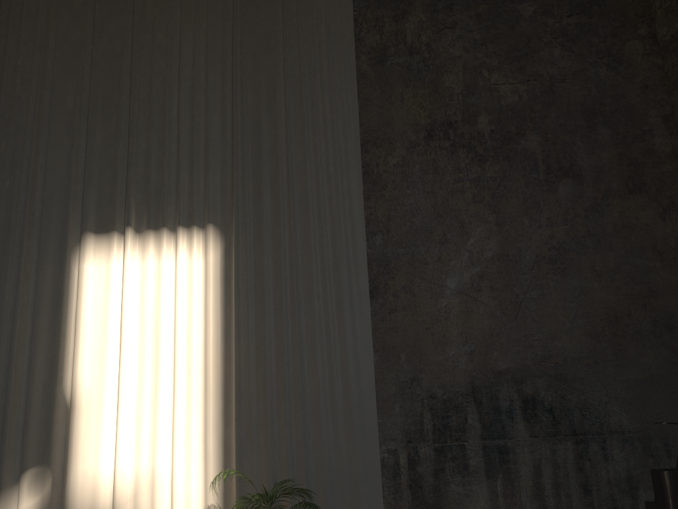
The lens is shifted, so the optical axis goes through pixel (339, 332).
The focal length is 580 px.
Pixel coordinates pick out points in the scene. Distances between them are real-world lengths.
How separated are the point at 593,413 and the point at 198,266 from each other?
16.2 ft

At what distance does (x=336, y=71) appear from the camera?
7659 mm

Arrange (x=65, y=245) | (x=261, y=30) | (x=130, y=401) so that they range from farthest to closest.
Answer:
(x=261, y=30)
(x=65, y=245)
(x=130, y=401)

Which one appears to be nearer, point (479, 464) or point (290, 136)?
point (479, 464)

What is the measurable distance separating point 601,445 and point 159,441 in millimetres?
4985

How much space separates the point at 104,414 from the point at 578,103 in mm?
7019

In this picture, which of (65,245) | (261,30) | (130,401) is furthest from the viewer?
(261,30)

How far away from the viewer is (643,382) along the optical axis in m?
6.60

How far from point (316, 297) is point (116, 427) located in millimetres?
2756

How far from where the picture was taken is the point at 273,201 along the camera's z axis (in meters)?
7.29

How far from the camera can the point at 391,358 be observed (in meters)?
6.88

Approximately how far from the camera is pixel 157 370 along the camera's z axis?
6874 mm

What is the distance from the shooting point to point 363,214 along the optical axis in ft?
23.5

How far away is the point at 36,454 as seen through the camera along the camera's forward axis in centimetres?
676

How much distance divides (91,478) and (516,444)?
4.84m

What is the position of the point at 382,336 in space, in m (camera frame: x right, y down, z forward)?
(0.52, 0.04, 6.95)

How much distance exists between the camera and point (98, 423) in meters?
6.79

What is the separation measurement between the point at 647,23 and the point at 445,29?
103 inches

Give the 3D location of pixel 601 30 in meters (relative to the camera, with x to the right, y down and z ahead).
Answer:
(3.46, -3.99, 7.68)

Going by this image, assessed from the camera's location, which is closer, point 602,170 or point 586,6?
point 602,170

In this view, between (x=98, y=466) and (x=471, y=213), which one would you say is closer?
(x=98, y=466)

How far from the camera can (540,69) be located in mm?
7610

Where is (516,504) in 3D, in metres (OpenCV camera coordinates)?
(1.96, 1.88, 6.40)
